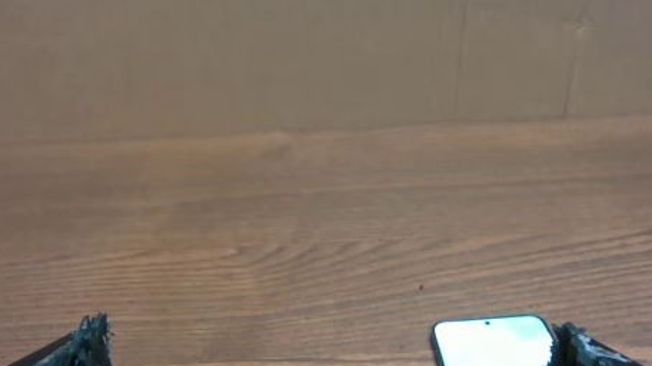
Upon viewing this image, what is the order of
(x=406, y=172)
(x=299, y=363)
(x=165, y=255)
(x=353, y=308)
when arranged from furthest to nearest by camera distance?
1. (x=406, y=172)
2. (x=165, y=255)
3. (x=353, y=308)
4. (x=299, y=363)

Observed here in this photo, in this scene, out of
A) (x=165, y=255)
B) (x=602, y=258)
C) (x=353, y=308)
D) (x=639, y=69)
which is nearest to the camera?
(x=353, y=308)

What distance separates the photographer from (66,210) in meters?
0.48

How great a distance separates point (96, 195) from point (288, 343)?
31.0 centimetres

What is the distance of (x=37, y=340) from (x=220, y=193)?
0.21 metres

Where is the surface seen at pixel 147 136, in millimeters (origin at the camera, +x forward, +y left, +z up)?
(634, 241, 63)

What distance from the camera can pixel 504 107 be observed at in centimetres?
61.3

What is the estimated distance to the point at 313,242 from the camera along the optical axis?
40.8cm

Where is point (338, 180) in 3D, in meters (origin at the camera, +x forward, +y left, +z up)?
(0.500, -0.013, 0.002)

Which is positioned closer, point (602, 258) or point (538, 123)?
point (602, 258)

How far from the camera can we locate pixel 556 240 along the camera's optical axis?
0.39 meters

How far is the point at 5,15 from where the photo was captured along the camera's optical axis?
560mm

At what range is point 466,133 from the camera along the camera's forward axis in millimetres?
584

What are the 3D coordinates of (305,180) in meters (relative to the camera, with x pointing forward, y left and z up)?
(0.505, 0.022, 0.002)

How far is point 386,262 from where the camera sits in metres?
0.38

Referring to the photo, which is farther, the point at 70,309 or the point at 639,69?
the point at 639,69

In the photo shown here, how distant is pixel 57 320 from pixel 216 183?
0.21m

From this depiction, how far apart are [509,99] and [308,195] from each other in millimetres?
316

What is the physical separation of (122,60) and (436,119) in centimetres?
41.0

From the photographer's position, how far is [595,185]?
460mm

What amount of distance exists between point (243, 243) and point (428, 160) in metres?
0.23

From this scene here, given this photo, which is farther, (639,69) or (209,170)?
(639,69)

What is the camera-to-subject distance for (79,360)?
8.6 centimetres
